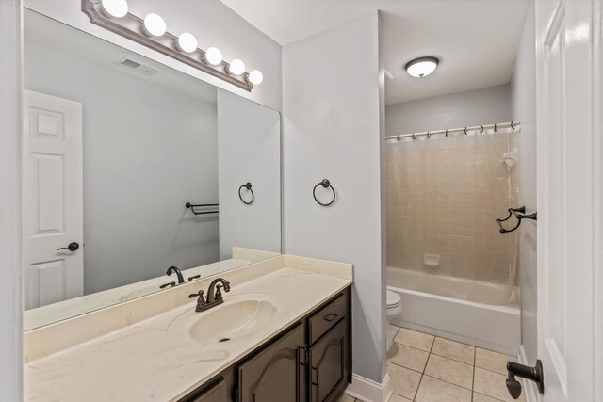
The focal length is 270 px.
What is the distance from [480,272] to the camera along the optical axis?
2.69m

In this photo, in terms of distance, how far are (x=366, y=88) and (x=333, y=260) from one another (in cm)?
116

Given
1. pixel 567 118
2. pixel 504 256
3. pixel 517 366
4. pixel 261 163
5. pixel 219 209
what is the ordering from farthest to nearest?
pixel 504 256 → pixel 261 163 → pixel 219 209 → pixel 517 366 → pixel 567 118

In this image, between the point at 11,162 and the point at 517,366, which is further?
the point at 517,366

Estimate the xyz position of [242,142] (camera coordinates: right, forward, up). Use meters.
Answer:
(-0.40, 1.85, 0.40)

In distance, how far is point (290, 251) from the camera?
209 centimetres

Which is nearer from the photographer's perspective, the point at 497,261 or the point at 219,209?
the point at 219,209

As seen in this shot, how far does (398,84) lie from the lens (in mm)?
2850

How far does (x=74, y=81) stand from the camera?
42.5 inches

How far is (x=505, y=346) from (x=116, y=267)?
2.81m

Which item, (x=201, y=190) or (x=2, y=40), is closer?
(x=2, y=40)

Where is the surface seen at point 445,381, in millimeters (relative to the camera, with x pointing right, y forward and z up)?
(1000, 1897, -1259)

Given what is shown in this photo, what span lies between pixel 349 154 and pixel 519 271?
5.97 ft

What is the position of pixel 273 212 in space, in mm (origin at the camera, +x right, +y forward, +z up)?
(-212, 2080, -86)

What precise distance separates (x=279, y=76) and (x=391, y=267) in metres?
2.31

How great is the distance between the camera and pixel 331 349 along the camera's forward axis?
5.09 ft

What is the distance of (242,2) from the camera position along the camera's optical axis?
5.31ft

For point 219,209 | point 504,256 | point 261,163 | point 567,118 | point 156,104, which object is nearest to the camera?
point 567,118

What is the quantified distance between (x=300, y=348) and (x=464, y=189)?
2347 millimetres

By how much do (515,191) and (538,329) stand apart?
2127mm

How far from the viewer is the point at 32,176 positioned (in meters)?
0.97

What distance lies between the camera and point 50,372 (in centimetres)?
87

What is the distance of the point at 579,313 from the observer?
1.37 ft
